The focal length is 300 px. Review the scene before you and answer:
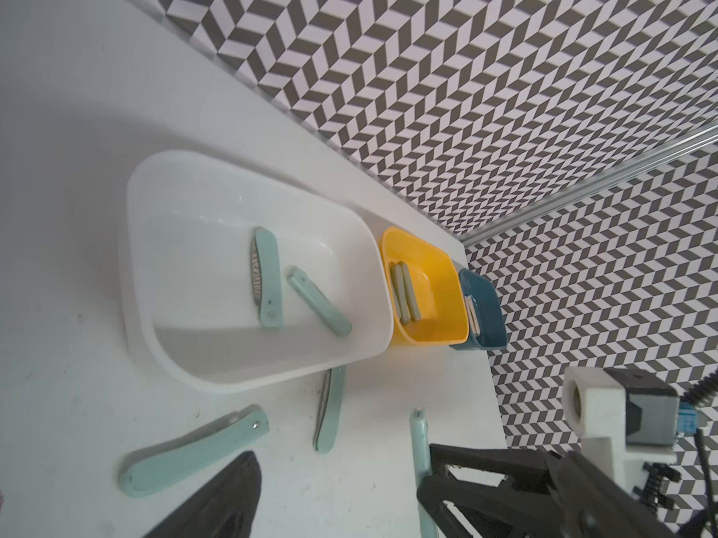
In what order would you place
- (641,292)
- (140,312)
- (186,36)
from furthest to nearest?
(641,292) → (186,36) → (140,312)

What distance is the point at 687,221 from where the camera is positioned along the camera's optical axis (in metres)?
0.593

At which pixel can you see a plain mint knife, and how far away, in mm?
(321,301), 378 mm

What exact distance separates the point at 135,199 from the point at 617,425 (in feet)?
1.020

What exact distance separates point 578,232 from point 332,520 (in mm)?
814

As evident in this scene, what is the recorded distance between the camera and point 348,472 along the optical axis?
1.115ft

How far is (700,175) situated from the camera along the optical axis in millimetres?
589

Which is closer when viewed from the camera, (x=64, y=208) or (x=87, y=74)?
(x=64, y=208)

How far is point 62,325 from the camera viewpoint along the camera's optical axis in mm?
216

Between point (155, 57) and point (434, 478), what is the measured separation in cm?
42.7

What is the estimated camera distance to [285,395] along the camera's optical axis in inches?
12.38

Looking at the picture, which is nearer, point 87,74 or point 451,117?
point 87,74

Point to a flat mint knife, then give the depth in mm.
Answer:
(194, 458), 238 mm

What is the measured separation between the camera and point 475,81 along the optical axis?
1.513 feet

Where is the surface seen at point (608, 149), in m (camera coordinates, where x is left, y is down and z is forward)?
(-0.549, -0.248, 0.619)

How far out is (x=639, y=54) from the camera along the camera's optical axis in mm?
435

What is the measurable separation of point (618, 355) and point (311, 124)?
2.651 feet

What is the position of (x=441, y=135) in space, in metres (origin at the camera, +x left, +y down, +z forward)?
(-0.155, -0.229, 0.553)

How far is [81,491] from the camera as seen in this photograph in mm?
195

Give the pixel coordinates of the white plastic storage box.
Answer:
(133,260)
